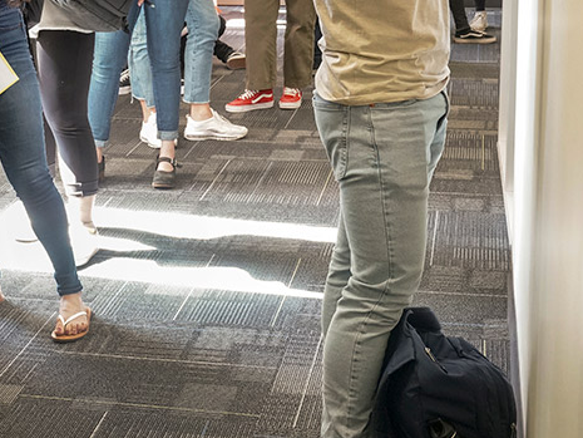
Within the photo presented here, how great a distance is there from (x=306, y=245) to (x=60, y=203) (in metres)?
0.97

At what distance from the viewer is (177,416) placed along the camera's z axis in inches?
108

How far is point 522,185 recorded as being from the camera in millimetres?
2969

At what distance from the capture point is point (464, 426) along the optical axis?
2.26 metres

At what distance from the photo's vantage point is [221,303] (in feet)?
11.1

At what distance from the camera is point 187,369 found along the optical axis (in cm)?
298

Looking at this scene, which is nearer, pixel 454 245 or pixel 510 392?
pixel 510 392

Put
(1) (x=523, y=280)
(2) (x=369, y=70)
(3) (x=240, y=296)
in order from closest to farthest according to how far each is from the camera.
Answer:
(2) (x=369, y=70)
(1) (x=523, y=280)
(3) (x=240, y=296)

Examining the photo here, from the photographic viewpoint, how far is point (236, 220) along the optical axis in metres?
4.05

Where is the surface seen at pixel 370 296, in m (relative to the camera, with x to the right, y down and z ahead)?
(0.14, 0.14, 2.23)

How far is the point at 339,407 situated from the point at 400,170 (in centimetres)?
50

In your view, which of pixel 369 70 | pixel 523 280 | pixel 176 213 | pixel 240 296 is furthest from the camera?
pixel 176 213

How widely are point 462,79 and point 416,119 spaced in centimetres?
400

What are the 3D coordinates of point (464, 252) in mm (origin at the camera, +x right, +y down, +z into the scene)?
(526, 101, 3707)

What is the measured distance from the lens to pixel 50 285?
3.51 metres

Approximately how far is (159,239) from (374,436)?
1726mm

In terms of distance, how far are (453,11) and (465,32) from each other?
17cm

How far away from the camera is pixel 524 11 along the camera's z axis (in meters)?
3.17

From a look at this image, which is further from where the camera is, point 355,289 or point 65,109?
point 65,109

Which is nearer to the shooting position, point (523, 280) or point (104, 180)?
point (523, 280)

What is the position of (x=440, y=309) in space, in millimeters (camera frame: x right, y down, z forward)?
(400, 242, 3279)

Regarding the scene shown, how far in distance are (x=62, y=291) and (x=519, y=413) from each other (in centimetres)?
124

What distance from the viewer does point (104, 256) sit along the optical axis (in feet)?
12.3
